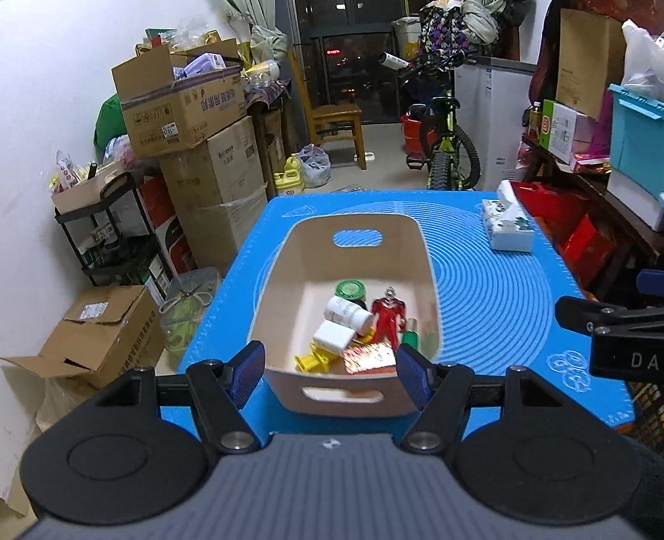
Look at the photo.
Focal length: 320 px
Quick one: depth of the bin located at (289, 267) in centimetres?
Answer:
around 48.1 cm
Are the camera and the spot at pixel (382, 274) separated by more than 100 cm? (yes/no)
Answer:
no
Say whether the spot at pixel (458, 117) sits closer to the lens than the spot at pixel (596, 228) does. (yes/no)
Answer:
no
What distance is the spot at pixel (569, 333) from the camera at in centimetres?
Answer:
around 39.2 cm
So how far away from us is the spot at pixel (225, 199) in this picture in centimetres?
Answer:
around 112.4 cm
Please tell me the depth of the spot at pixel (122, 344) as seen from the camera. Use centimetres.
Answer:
around 83.3 cm
